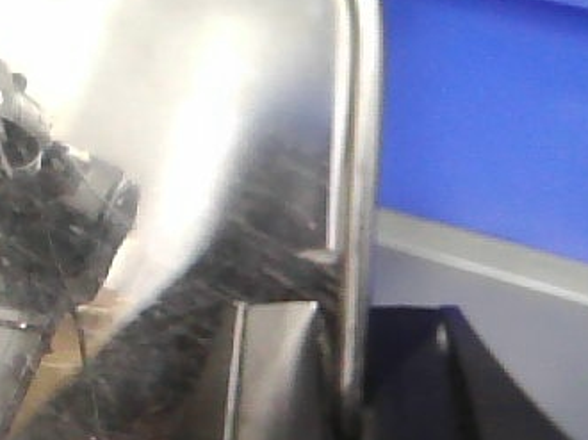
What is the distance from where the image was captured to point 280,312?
11.6cm

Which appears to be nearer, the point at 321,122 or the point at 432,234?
the point at 321,122

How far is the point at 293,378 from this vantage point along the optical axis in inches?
4.13

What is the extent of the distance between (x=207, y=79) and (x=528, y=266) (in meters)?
0.346

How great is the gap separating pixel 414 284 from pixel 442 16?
0.138 m

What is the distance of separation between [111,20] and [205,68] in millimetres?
20

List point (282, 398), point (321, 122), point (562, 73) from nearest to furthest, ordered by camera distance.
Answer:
point (282, 398), point (321, 122), point (562, 73)

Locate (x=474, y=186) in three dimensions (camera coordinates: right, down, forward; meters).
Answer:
(0.096, -0.018, 0.465)

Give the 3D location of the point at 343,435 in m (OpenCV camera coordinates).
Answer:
(0.005, 0.024, 0.101)

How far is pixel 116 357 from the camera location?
0.162m

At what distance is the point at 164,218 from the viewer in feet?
0.491

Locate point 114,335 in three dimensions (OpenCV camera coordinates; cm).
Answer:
(-3.2, 2.1, 16.3)

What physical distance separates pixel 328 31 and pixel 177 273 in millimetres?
50

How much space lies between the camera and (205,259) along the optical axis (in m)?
0.144

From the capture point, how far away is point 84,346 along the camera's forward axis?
16.7cm

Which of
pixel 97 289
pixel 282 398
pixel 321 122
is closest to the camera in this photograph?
pixel 282 398

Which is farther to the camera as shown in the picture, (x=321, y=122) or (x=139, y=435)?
(x=139, y=435)

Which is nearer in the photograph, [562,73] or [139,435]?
[139,435]

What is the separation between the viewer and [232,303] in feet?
0.456

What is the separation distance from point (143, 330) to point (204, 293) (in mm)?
18

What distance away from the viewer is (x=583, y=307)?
0.432 metres

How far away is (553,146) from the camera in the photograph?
0.424m
